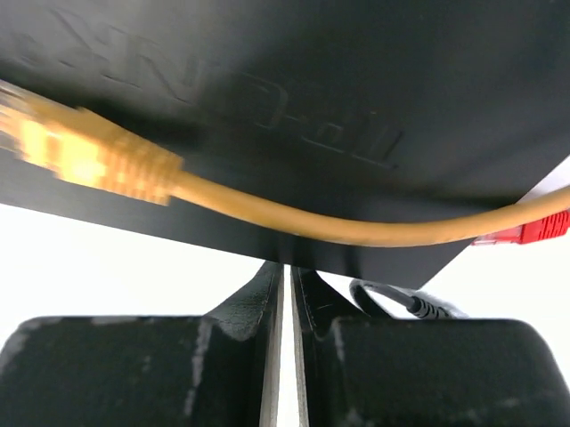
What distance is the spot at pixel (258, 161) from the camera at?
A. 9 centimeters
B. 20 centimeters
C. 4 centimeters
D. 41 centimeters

A

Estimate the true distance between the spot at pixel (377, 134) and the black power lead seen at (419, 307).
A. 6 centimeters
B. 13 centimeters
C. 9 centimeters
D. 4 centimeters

B

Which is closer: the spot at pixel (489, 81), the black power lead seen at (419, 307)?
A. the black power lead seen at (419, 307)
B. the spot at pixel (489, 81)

B

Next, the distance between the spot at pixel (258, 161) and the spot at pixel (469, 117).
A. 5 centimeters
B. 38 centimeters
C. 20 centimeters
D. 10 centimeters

A

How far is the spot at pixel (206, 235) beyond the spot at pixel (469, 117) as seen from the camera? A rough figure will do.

3 centimeters.

